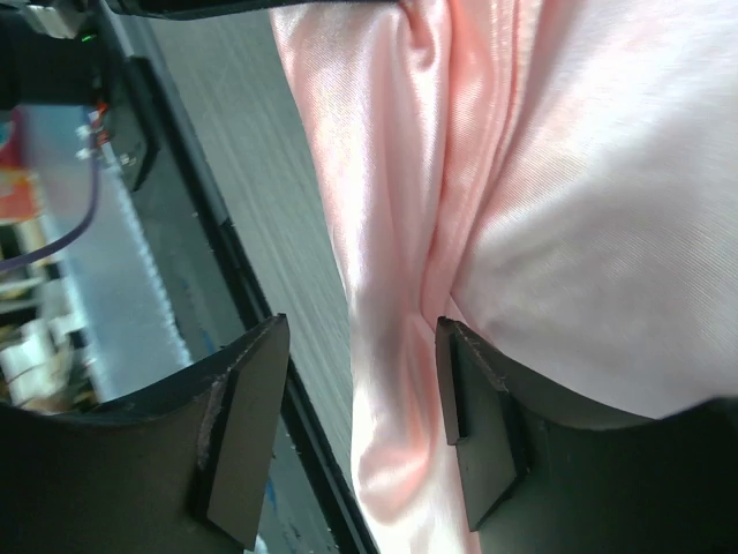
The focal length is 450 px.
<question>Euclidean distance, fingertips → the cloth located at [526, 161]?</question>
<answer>73 mm</answer>
